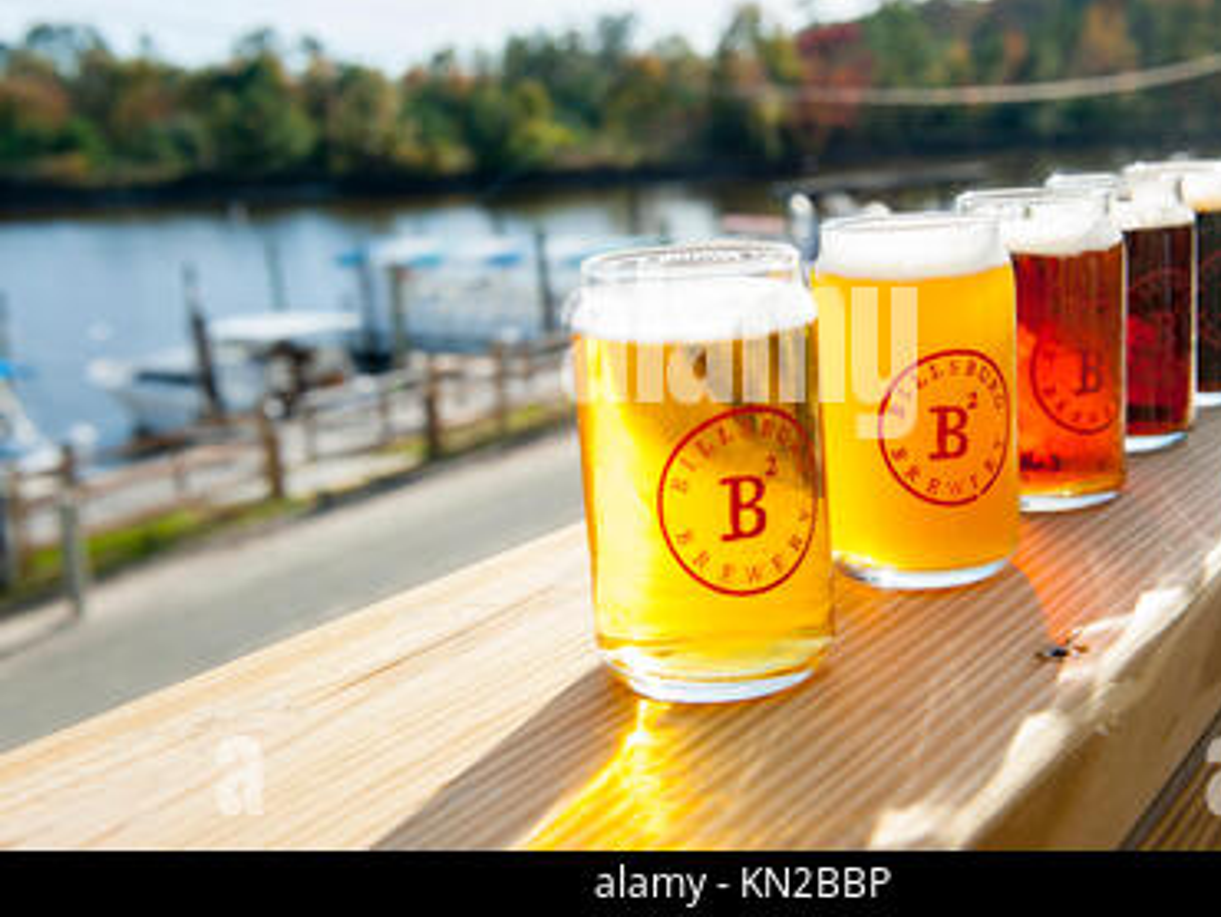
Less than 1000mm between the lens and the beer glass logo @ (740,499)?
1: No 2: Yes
2

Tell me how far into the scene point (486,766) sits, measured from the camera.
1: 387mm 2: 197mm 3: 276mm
1

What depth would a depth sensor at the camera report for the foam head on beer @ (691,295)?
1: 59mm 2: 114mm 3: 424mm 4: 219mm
3

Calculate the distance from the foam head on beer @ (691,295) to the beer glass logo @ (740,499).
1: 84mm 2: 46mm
2

